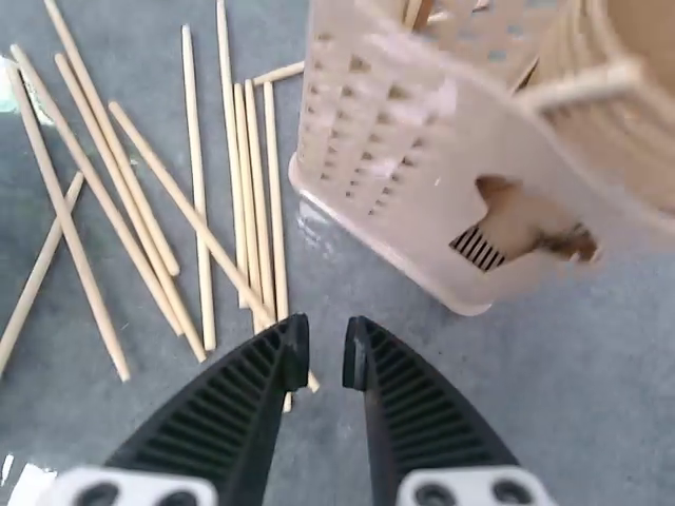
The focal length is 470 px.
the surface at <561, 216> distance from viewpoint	15.8 cm.
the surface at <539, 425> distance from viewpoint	26.8 cm.
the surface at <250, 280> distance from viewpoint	25.9 cm.
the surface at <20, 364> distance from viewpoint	23.2 cm.
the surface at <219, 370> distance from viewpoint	10.3 cm.
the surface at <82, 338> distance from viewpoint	24.0 cm.
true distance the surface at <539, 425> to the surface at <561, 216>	15.9 cm.
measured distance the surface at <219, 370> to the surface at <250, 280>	15.8 cm.
